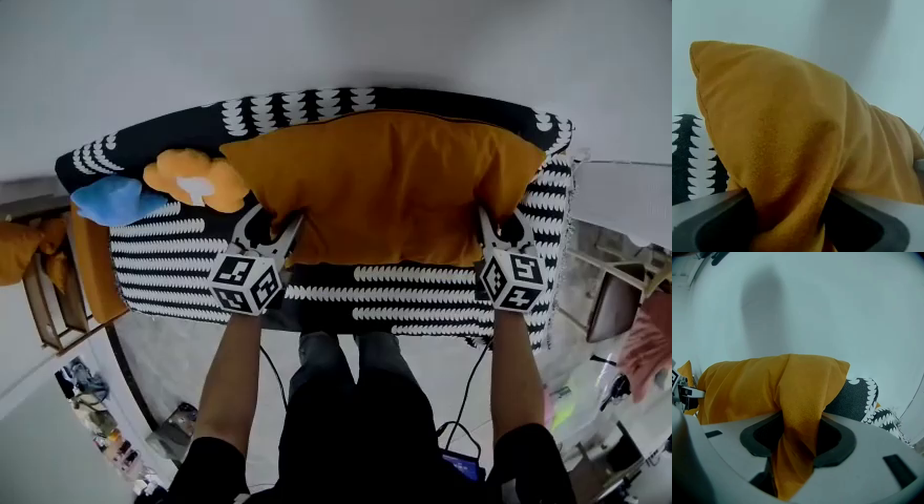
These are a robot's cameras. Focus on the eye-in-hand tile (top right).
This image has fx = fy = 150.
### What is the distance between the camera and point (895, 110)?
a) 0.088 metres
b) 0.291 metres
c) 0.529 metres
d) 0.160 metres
c) 0.529 metres

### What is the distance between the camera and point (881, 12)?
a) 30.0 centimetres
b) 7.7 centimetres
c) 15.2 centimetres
a) 30.0 centimetres

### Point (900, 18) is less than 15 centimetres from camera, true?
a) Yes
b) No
b) No

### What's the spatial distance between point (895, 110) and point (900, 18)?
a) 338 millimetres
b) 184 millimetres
a) 338 millimetres

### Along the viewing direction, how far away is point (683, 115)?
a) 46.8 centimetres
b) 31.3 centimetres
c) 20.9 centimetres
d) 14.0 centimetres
c) 20.9 centimetres

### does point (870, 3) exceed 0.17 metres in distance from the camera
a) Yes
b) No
a) Yes

